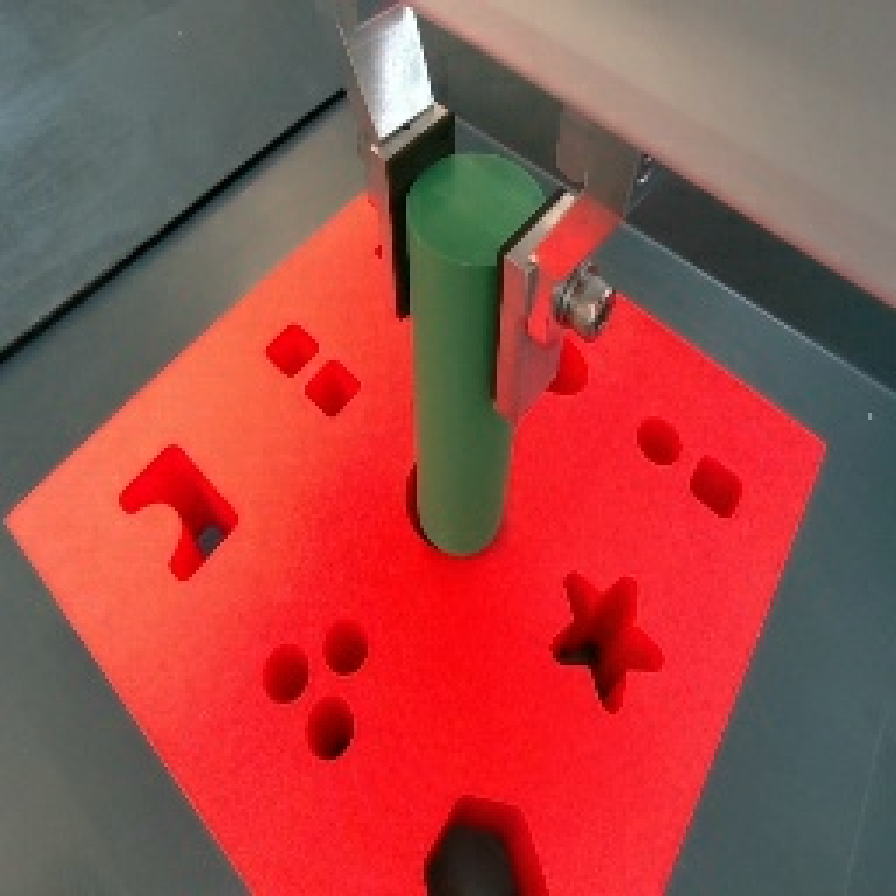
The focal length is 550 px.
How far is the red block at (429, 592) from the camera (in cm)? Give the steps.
Actual span ≈ 24.7 cm
Edge pixels: (70, 455), (731, 707)
Span in pixels = √((731 − 70)² + (707 − 455)²) = 707 px
Distance = focal length × actual span / span in pixels = 550 × 24.7 / 707 = 19.2 cm
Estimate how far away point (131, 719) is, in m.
0.216
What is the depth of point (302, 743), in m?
0.167
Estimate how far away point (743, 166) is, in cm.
6.8
